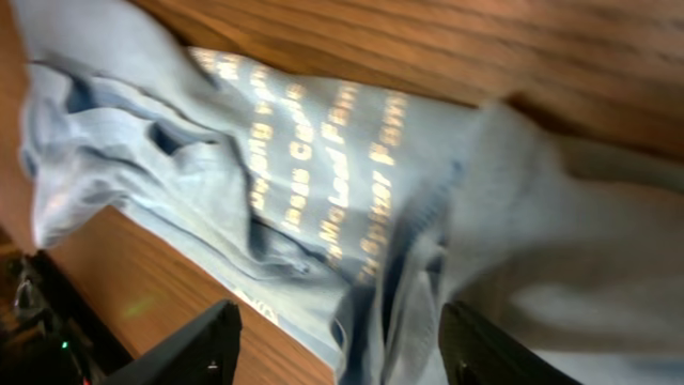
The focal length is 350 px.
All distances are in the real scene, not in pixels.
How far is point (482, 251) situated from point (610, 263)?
0.034 metres

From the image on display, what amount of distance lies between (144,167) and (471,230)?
0.190m

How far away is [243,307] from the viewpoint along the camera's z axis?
23.4cm

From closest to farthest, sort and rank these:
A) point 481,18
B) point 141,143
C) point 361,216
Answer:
point 481,18 → point 361,216 → point 141,143

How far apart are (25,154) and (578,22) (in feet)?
1.167

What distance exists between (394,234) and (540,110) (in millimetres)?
66

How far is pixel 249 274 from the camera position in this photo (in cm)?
18.8

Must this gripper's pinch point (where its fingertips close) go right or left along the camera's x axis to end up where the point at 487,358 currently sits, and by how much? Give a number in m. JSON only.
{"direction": "right", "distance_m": 0.029}

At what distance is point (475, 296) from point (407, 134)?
59 mm

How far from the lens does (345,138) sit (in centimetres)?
13.4

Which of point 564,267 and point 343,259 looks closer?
point 564,267

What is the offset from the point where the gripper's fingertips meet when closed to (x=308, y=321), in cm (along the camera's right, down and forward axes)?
(-1.5, 3.1, 8.0)

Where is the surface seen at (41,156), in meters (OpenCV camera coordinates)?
(-0.210, -0.024, 0.242)

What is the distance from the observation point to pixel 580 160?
106 mm

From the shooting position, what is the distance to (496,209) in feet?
0.356

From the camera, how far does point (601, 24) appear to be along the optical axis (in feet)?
0.324

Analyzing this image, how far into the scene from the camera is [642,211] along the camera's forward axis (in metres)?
0.094

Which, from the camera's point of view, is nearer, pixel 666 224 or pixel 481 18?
pixel 666 224

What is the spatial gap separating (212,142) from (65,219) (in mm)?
139

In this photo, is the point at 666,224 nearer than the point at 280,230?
Yes

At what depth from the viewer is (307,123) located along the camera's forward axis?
143 mm

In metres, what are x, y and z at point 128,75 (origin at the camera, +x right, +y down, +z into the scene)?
(-0.125, -0.069, 0.204)

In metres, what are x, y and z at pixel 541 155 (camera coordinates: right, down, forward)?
(0.061, -0.011, 0.104)

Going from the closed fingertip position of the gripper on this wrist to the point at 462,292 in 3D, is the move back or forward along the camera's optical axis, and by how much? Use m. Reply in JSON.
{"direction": "forward", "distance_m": 0.018}

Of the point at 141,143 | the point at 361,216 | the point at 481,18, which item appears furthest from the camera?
the point at 141,143

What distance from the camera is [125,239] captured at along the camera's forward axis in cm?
30.7

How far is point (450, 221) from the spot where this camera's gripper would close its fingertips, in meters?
0.050
